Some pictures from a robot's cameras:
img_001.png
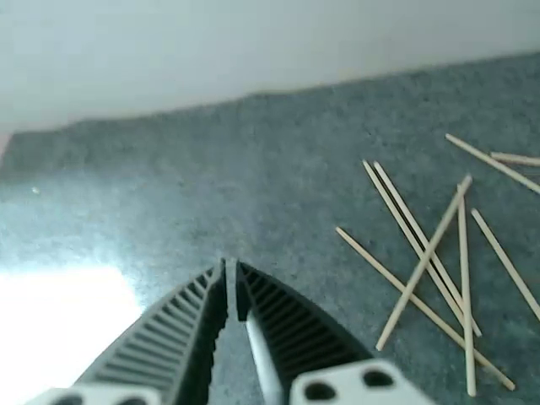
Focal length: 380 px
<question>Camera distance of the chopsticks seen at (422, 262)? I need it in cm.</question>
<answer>33.0</answer>
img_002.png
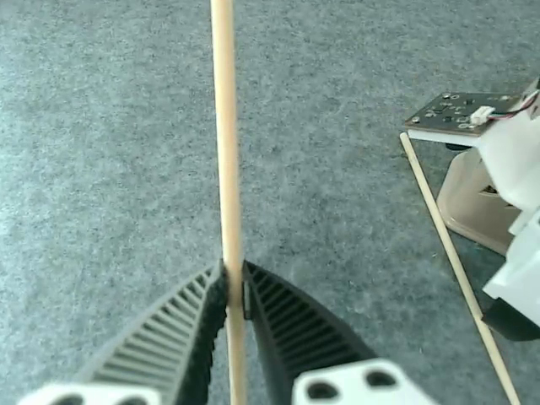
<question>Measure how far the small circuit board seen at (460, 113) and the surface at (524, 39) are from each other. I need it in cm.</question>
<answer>26.4</answer>
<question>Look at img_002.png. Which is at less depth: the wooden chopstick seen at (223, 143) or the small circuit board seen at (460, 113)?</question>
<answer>wooden chopstick</answer>
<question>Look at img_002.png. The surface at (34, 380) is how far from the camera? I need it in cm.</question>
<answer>20.8</answer>
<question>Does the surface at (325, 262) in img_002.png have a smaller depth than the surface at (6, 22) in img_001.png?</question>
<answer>Yep.</answer>
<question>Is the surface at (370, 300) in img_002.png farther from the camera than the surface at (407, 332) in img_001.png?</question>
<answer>Nope.</answer>
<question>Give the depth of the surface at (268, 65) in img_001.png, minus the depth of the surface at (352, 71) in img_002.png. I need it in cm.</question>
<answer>14.1</answer>
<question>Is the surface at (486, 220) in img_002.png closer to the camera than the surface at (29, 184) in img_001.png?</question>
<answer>Yep.</answer>
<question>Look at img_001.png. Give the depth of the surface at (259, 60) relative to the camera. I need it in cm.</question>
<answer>45.9</answer>
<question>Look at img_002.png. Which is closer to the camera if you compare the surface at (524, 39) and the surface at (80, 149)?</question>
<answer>surface at (80, 149)</answer>
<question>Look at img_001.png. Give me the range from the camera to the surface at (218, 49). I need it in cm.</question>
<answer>44.7</answer>
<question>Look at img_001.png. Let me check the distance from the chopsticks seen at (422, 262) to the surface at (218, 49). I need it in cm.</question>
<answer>32.3</answer>
